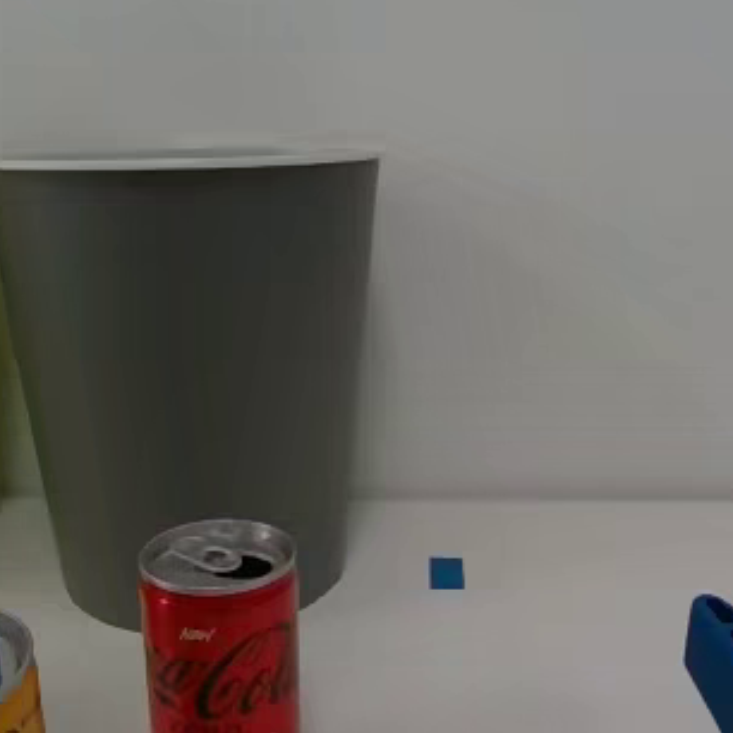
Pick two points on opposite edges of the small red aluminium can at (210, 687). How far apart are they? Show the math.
Physical size ≈ 5.1 cm
Edge pixels: (148, 688), (299, 686)
Size in pixels = √((299 - 148)² + (688 - 686)²) = 151 px
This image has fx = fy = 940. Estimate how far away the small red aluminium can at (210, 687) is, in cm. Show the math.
Distance from the camera = focal length · physical size / size in pixels = 940 · 5.1 / 151 = 31.7 cm
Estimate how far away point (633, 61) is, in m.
0.55
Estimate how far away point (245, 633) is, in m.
0.30
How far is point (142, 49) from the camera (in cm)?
55.8
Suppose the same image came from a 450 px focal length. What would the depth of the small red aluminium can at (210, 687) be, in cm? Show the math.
Distance from the camera = focal length · physical size / size in pixels = 450 · 5.1 / 151 = 15.2 cm
